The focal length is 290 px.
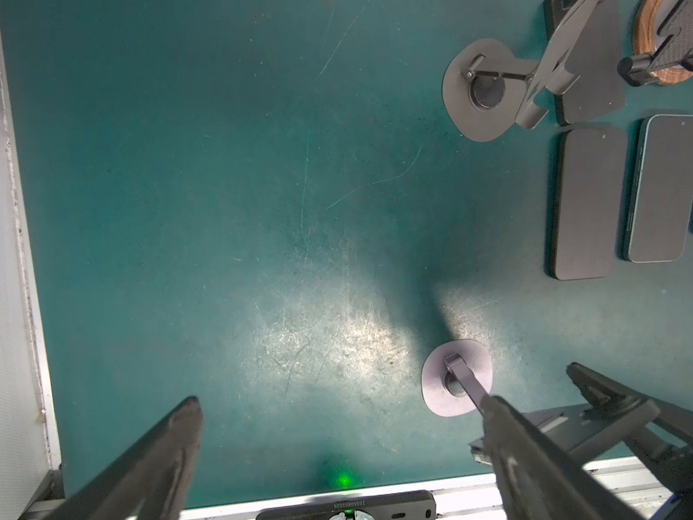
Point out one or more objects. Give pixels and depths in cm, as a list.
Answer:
- phone stand [435,387]: 32.0 cm

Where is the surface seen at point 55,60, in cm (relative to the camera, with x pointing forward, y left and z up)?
(22.0, 22.8, 14.6)

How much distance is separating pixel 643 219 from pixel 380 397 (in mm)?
342

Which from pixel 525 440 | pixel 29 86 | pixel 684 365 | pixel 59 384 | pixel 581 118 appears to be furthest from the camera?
pixel 684 365

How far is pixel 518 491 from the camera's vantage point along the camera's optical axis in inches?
3.28

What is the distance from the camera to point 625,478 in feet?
1.266

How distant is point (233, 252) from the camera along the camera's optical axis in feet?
0.868

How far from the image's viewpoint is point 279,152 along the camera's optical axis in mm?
257

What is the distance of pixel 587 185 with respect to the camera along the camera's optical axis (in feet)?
1.004

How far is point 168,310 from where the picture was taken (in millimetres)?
264

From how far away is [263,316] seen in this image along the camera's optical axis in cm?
27.9

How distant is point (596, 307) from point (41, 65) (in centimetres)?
56.9

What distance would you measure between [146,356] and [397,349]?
24.1cm

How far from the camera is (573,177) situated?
0.991 ft

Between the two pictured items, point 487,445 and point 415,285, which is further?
point 415,285

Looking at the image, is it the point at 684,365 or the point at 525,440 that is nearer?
the point at 525,440

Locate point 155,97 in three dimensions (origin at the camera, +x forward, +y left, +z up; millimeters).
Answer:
(235, 158, 126)

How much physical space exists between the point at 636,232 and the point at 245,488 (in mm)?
493
